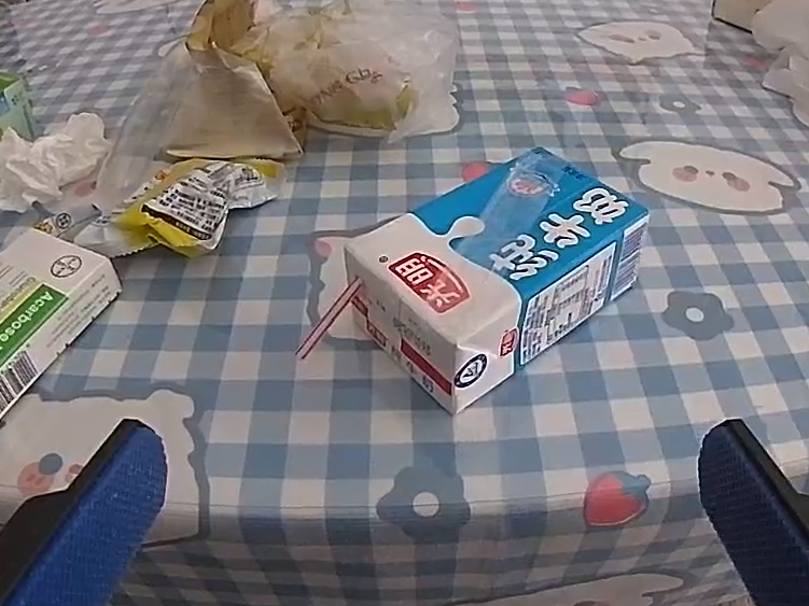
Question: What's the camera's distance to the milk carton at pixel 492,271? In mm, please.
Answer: 237 millimetres

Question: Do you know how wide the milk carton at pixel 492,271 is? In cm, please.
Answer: 7.4 centimetres

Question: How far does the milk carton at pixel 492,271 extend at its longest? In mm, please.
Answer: 113 millimetres

